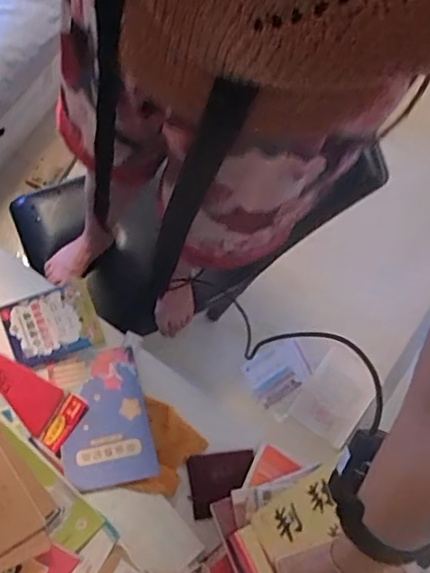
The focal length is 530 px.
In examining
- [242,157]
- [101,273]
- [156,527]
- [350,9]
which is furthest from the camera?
[101,273]

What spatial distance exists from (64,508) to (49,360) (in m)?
0.230

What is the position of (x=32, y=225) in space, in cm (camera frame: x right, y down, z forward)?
(-42.7, -14.1, 119.0)

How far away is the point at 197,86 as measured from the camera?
42.6 cm

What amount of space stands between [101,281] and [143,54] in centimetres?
74.0

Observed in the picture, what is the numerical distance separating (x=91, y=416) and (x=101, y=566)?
0.702 ft

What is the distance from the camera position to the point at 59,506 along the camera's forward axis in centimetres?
66.1

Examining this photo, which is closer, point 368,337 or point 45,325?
point 45,325

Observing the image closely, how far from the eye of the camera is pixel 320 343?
166.2 centimetres

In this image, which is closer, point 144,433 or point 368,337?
point 144,433

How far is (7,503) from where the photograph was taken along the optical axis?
2.049 ft

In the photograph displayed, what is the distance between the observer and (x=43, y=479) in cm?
65.4

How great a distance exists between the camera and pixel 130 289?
1129mm

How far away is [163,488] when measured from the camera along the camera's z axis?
74.4cm

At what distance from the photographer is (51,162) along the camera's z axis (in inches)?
61.70

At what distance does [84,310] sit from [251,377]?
0.871 m

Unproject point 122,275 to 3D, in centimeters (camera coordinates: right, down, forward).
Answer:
(-20.6, -2.0, 113.7)

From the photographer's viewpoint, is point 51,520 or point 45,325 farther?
point 45,325

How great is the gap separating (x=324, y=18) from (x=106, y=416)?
0.639 meters

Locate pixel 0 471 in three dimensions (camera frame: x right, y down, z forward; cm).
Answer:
(-27.3, 23.5, 61.9)

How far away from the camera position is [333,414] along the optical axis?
5.500 feet

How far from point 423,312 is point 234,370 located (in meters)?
0.575

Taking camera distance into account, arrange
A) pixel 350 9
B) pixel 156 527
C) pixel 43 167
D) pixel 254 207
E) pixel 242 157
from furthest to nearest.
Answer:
pixel 43 167 > pixel 156 527 > pixel 254 207 > pixel 242 157 > pixel 350 9
